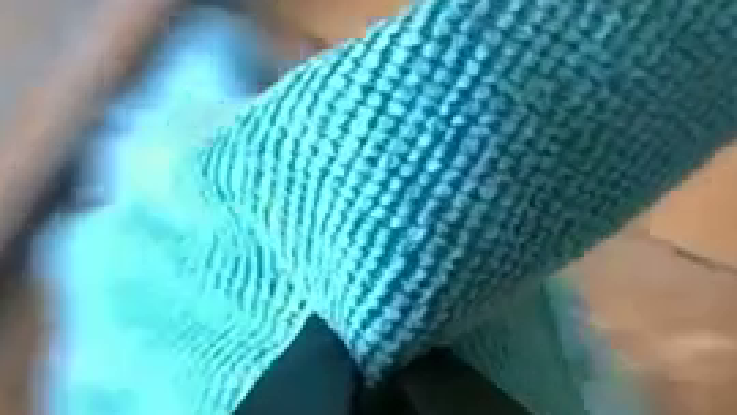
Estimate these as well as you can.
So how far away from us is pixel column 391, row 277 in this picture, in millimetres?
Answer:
Pixel column 391, row 277 is at a depth of 90 millimetres.
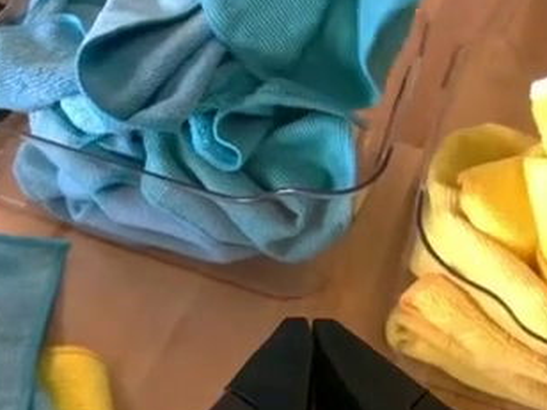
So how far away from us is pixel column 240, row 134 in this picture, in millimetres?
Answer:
Pixel column 240, row 134 is at a depth of 281 millimetres.
